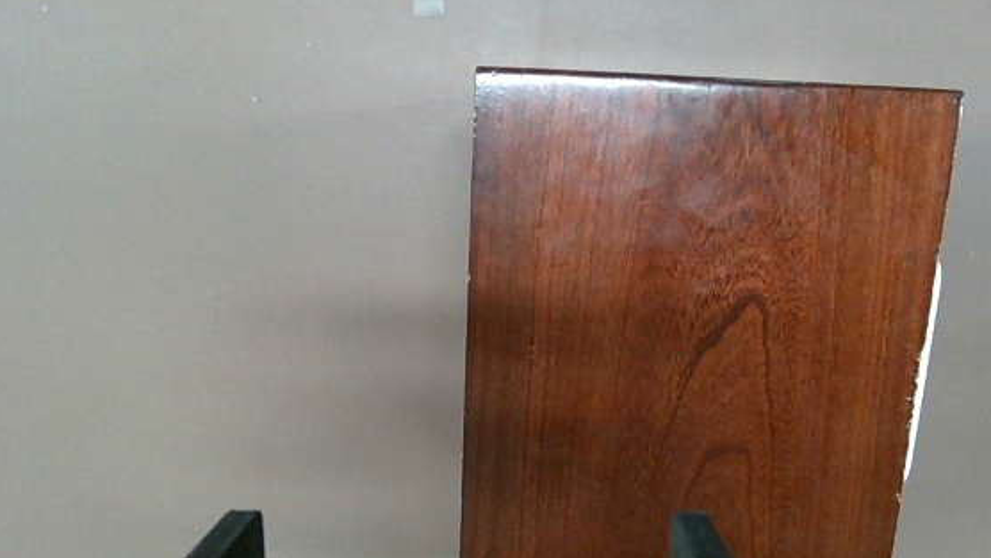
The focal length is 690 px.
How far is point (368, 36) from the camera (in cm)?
56.1
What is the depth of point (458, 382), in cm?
61.1
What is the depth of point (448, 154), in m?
0.58
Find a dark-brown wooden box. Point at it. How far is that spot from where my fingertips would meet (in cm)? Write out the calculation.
Where the fingertips would meet: pixel (468, 534), depth ≈ 16.4 cm
Dark-brown wooden box: pixel (706, 252), depth ≈ 37.5 cm
Forward = object depth - fingertip depth = 37.5 - 16.4 = 21.1 cm
Right of the fingertips ≈ 11.6 cm
Down from the fingertips ≈ -7.4 cm
Distance = √(forward² + right² + down²) = √(21.1² + 11.6² + (-7.4)²) = 25.2 cm
